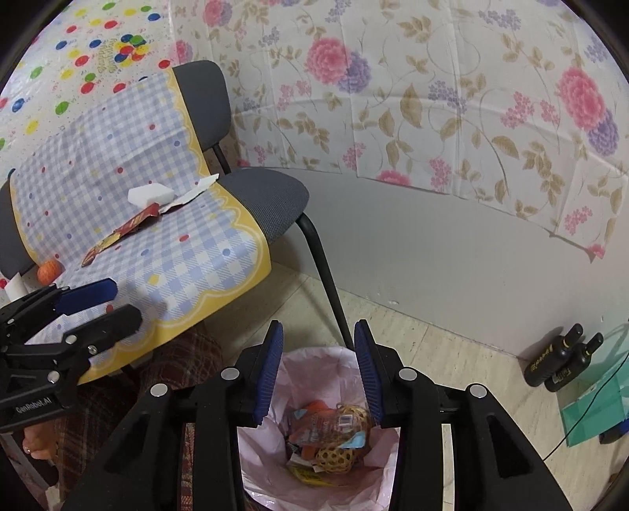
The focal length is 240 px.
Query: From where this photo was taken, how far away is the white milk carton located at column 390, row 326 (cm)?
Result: This photo doesn't show any white milk carton.
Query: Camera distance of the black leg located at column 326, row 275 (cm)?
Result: 40.7 cm
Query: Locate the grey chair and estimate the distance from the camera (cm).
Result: column 267, row 196, 34.8 cm
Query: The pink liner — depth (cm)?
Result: 39.2 cm
